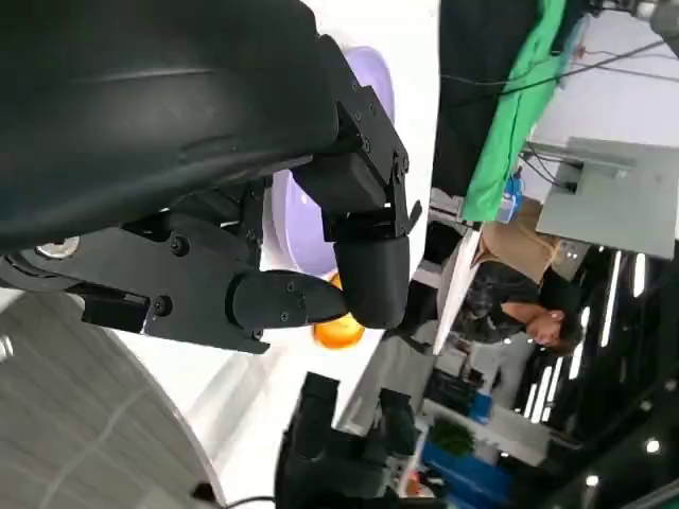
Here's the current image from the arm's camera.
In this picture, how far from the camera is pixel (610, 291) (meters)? 4.713 m
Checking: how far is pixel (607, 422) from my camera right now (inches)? 162.3 in
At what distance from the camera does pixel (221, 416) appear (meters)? 0.344 m
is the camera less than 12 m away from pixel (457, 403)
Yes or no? yes
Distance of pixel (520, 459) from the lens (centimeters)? 471.9 cm
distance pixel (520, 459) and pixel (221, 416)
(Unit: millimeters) 5328 mm
